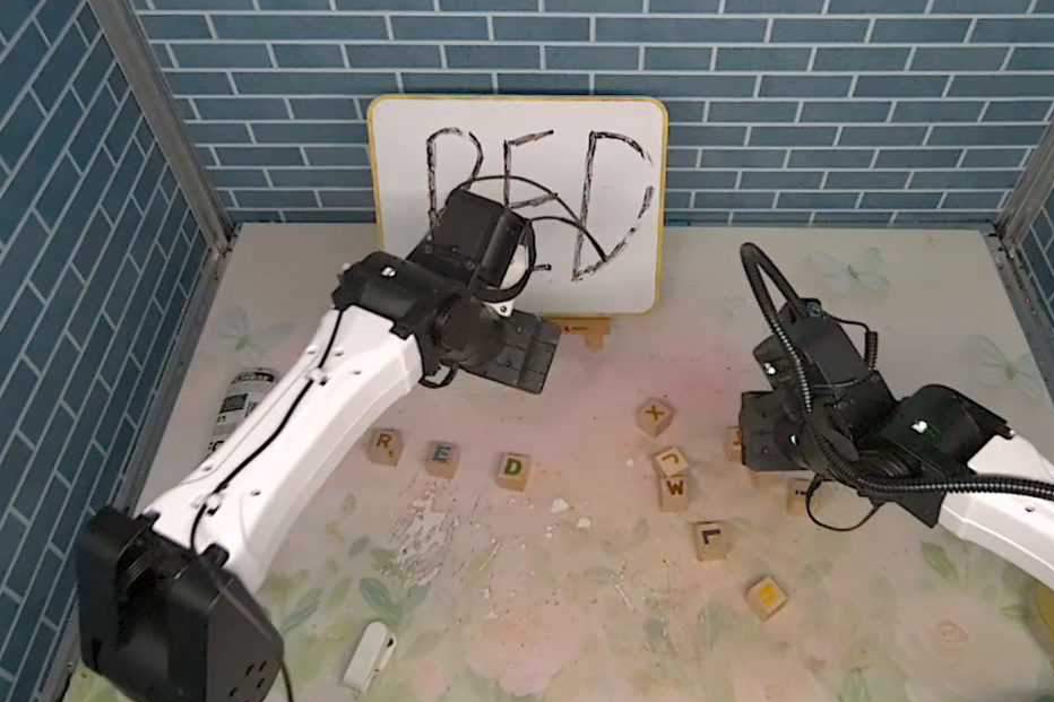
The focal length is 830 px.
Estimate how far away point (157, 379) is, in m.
1.115
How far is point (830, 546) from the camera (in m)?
0.926
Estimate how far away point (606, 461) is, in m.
0.987
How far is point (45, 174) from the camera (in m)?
0.877
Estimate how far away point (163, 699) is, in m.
0.457
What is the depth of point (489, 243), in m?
0.642
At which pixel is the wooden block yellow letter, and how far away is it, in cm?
(767, 595), 85.9 cm
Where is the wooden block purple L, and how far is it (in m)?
(711, 539), 0.903 m
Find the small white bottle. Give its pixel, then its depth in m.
(377, 642), 0.820 m
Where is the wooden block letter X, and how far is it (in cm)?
(653, 416), 99.9 cm
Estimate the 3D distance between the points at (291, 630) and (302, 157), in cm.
63.3
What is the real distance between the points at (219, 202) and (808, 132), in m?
0.854
